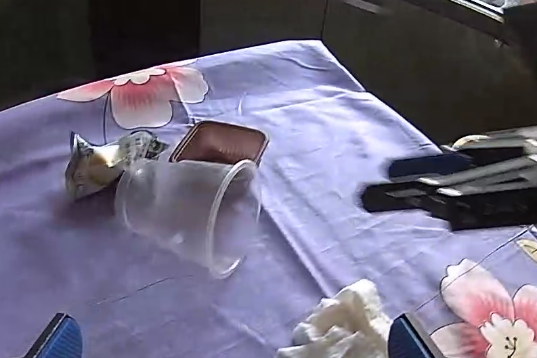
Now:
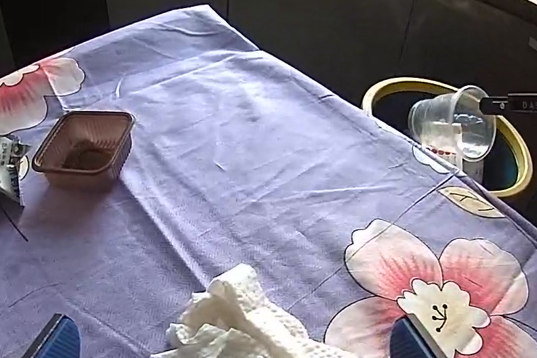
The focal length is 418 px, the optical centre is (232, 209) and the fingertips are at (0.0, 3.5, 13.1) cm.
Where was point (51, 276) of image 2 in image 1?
[183, 268]
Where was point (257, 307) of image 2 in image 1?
[377, 317]
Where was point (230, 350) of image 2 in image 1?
[354, 350]
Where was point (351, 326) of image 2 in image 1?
[444, 344]
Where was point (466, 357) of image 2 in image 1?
out of view
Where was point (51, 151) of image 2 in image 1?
[185, 153]
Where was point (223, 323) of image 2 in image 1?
[348, 327]
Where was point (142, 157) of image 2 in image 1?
[268, 174]
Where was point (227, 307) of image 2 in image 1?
[353, 314]
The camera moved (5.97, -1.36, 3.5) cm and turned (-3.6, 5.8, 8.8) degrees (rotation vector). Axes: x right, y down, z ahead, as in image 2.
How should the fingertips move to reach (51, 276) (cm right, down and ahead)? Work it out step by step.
In image 1: (183, 268)
Lens distortion: too large to triangulate
Depth by eye ~ 25.1 cm
Right of the camera ~ -11.8 cm
Down from the camera ~ 4.4 cm
From the fingertips = (right, down, depth) - fingertips = (-11.8, 4.4, 25.1) - (0.0, 3.5, 13.1) = (-11.8, 0.9, 12.0) cm
Would closing now pinch that exact spot? no
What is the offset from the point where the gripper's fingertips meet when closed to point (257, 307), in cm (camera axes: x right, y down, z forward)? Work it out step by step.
In image 1: (377, 317)
Lens distortion: too large to triangulate
Depth by eye ~ 22.1 cm
Right of the camera = (x - centre x) * depth / focal length = (257 - 232) * 22.1 / 418 = 1.3 cm
Down from the camera = (y - centre y) * depth / focal length = (307 - 209) * 22.1 / 418 = 5.2 cm
From the fingertips = (right, down, depth) - fingertips = (1.3, 5.2, 22.1) - (0.0, 3.5, 13.1) = (1.3, 1.7, 9.0) cm
Would closing now pinch that exact spot? no
